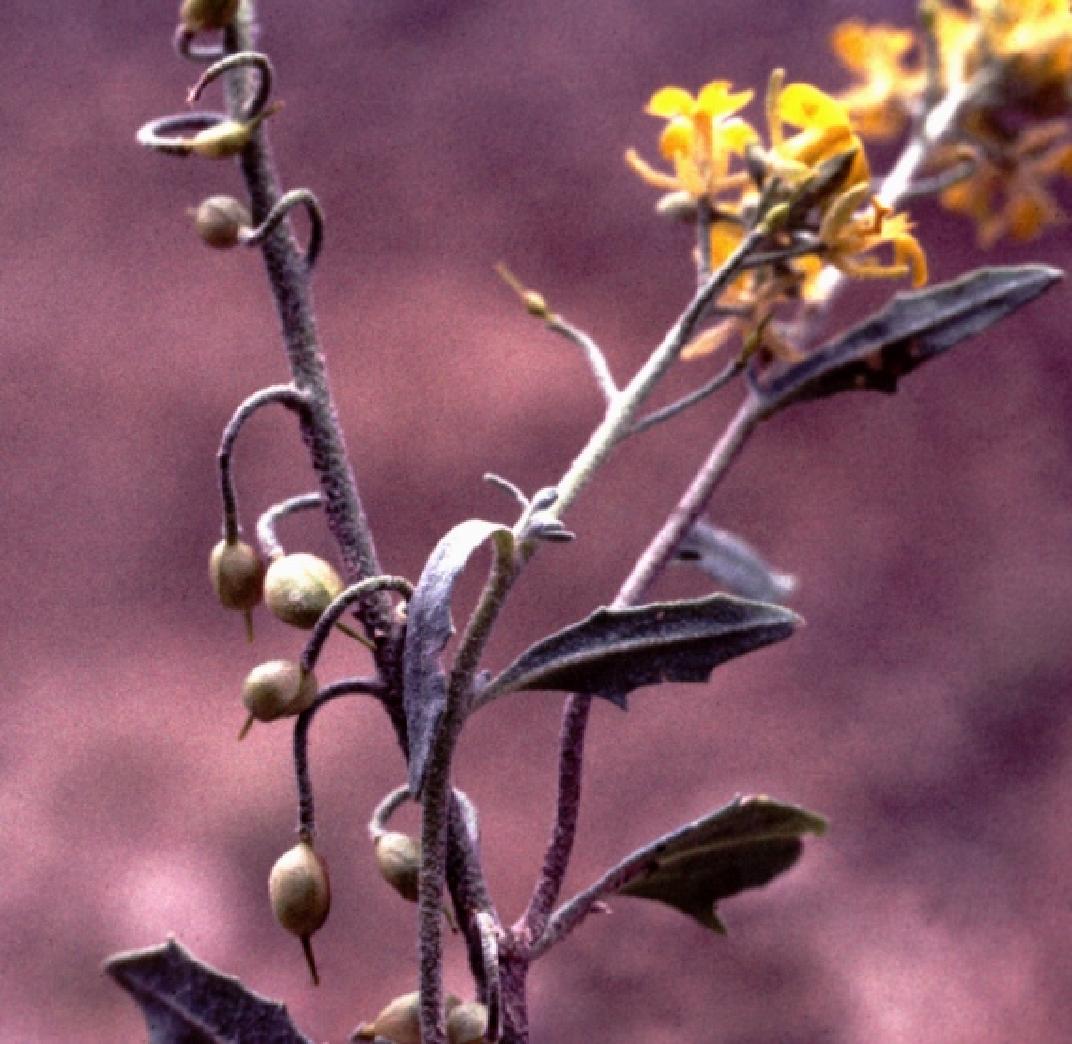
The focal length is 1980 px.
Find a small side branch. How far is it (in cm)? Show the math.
Pixel: (231, 436)
Opposite edges: (224, 536), (275, 385)
Span in the image = √((275 - 224)² + (536 - 385)²) = 159 px
True span ≈ 1.1 cm
Distance = focal length · true span / span in the image = 1980 · 1.1 / 159 = 13.7 cm
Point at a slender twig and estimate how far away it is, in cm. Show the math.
Pixel: (312, 361)
Opposite edges: (239, 12), (402, 738)
Span in the image = √((402 - 239)² + (738 - 12)²) = 744 px
True span ≈ 5.3 cm
Distance = focal length · true span / span in the image = 1980 · 5.3 / 744 = 14.1 cm
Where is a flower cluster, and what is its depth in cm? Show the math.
Pixel: (778, 196)
Opposite edges: (673, 87), (913, 282)
Span in the image = √((913 - 673)² + (282 - 87)²) = 309 px
True span ≈ 2.4 cm
Distance = focal length · true span / span in the image = 1980 · 2.4 / 309 = 15.4 cm
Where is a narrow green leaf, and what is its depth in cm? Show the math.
Pixel: (644, 648)
Opposite edges: (483, 690), (795, 614)
Span in the image = √((795 - 483)² + (690 - 614)²) = 321 px
True span ≈ 2.2 cm
Distance = focal length · true span / span in the image = 1980 · 2.2 / 321 = 13.6 cm
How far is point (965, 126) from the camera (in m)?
0.20
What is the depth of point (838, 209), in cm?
14.9
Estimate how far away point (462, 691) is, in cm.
13.0
